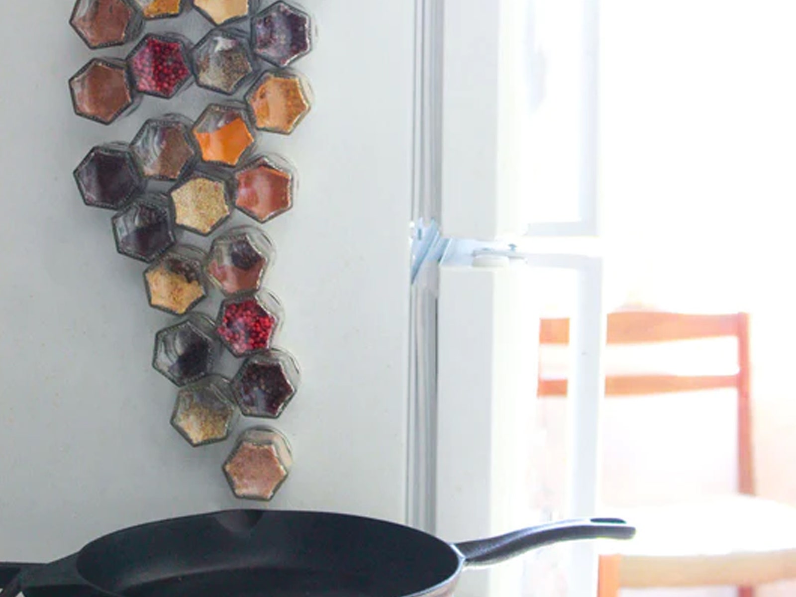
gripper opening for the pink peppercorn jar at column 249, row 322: 1.9 in
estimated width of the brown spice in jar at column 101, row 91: 1.8 in
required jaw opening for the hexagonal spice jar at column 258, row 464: 1.8 in
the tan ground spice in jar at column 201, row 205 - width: 1.7 in
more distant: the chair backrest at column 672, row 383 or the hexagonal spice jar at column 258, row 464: the chair backrest
